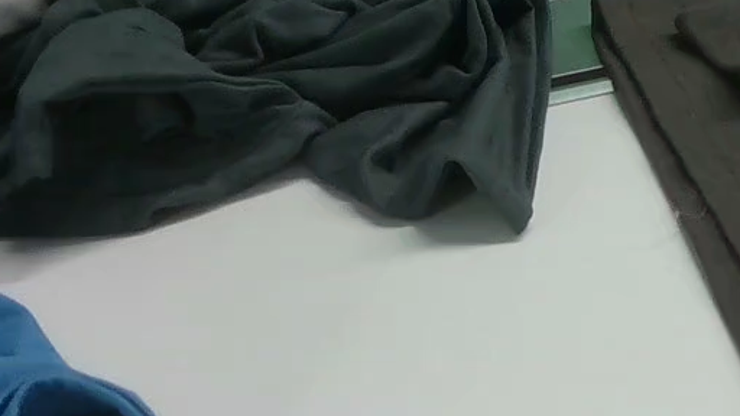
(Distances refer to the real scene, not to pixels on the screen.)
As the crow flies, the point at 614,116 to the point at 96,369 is 8.8 in.
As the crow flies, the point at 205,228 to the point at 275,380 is 4.1 in.
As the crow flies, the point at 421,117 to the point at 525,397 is 6.2 in.
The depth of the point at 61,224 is 20.1 in.
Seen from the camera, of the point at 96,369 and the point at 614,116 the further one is the point at 614,116.
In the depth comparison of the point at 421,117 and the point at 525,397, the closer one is the point at 525,397.
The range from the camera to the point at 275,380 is 16.2 in.
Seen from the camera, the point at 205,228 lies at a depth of 19.6 in.
